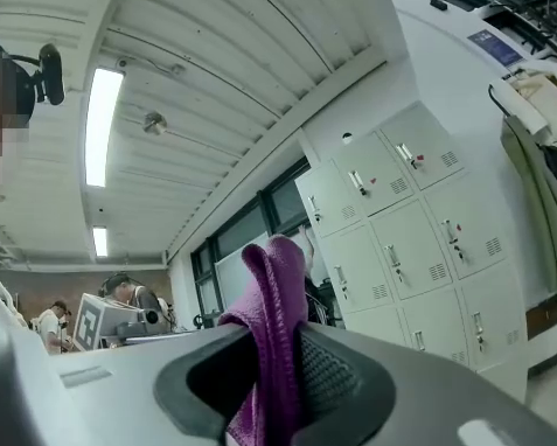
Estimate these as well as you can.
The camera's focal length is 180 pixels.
Operator: Identify the one closer to the camera: the spot at (271,78) or the spot at (380,239).
Robot: the spot at (380,239)
Operator: Give the depth of the spot at (340,224) relative to the camera.
Robot: 0.98 metres
Operator: depth of the spot at (298,171)
Robot: 2.27 metres
